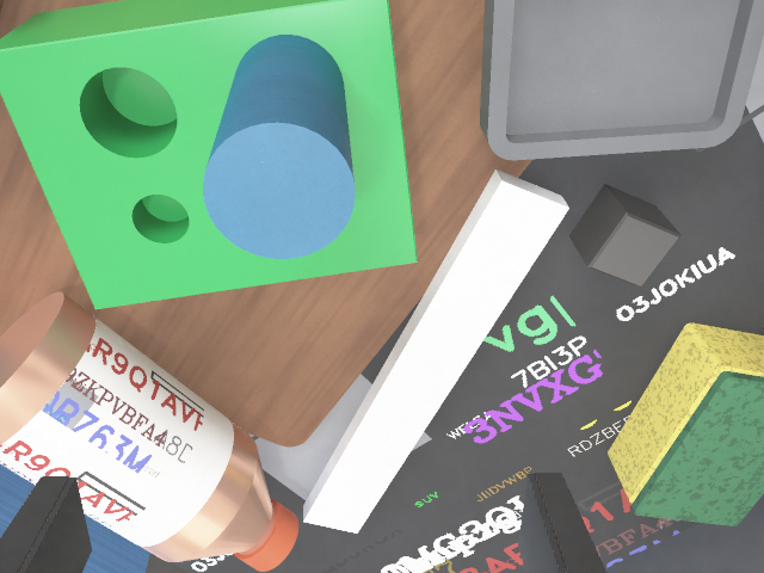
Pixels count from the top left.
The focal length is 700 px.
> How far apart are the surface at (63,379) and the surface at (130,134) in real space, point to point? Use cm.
9.0
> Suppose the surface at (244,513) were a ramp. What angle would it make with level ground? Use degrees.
55
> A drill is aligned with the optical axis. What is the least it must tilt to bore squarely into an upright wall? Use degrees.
56
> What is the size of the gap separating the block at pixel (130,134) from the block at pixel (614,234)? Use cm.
7.1
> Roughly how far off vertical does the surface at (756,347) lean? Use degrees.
0
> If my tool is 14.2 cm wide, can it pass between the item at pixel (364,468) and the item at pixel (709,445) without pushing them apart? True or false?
false
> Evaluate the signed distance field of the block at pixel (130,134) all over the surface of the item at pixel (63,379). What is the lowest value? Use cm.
2.0
